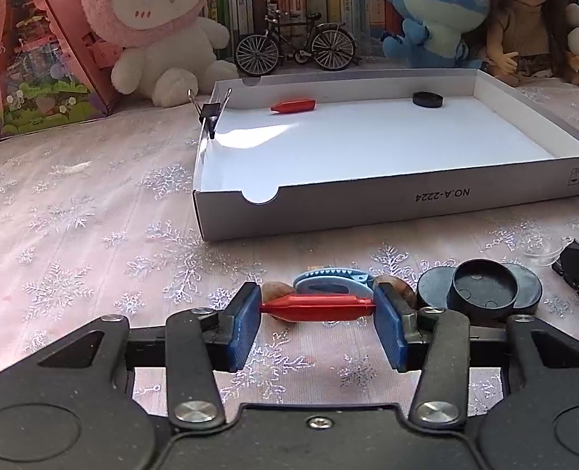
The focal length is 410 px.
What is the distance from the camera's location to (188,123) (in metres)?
0.401

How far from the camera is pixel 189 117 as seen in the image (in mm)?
417

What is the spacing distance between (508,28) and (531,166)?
37.8 centimetres

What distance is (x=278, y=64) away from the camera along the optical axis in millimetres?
560

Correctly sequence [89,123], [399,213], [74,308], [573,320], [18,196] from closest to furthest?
[573,320], [74,308], [399,213], [18,196], [89,123]

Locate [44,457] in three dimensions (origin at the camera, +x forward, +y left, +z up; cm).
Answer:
(4.7, 3.7, -3.4)

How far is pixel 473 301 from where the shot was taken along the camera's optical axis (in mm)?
174

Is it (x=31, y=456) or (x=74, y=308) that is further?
(x=74, y=308)

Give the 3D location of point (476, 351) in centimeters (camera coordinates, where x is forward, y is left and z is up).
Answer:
(9.3, -4.6, -3.0)

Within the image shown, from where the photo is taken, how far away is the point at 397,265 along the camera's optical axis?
0.220 meters

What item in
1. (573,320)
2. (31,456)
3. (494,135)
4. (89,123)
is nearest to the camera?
(31,456)

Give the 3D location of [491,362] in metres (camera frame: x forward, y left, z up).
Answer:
(0.093, -0.050, -0.034)

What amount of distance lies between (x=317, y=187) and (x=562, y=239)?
16.0 cm

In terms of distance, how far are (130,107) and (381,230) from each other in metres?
0.372

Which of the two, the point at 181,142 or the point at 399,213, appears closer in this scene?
the point at 399,213

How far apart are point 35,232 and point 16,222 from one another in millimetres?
31

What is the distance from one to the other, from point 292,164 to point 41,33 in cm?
36.5

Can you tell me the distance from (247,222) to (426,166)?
15.2 centimetres

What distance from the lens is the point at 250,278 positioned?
0.220 m

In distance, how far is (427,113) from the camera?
38.6cm

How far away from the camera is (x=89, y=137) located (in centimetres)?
39.1

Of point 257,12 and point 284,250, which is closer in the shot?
point 284,250

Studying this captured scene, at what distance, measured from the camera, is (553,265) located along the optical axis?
0.203 metres
